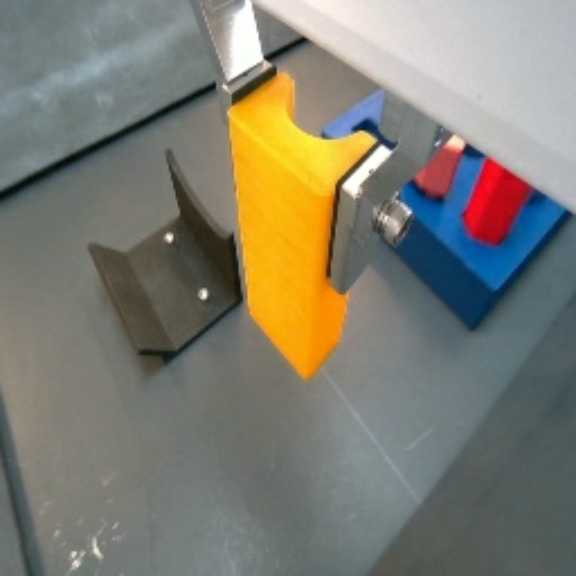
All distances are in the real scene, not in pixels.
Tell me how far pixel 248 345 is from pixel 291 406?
0.06 m

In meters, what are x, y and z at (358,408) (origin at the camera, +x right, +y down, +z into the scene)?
(0.068, 0.079, 0.308)

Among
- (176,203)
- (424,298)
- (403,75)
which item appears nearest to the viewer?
(403,75)

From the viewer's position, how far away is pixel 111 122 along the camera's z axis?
1.593ft

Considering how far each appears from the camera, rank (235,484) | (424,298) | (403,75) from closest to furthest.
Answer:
(403,75) < (235,484) < (424,298)

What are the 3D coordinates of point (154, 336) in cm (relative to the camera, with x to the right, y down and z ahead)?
(-11.7, 3.3, 32.1)

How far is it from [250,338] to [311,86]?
0.35 metres

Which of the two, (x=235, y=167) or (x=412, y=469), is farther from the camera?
(x=412, y=469)

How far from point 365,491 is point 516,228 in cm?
23.5

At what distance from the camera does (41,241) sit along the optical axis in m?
0.41

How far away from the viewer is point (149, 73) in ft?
1.66

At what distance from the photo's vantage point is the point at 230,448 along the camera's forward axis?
0.29 meters

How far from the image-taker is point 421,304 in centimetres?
35.7

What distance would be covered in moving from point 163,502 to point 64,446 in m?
0.10

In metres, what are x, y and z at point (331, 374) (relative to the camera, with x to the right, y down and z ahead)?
(0.046, 0.060, 0.323)

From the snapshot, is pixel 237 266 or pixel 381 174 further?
pixel 237 266

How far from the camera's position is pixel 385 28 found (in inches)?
2.92

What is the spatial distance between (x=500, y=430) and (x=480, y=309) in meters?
0.09

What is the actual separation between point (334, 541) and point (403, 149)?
9.25 inches

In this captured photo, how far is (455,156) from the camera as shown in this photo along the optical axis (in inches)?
12.41

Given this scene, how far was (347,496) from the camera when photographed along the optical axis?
0.902 ft

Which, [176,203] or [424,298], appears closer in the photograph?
[424,298]

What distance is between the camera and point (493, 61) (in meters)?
0.06
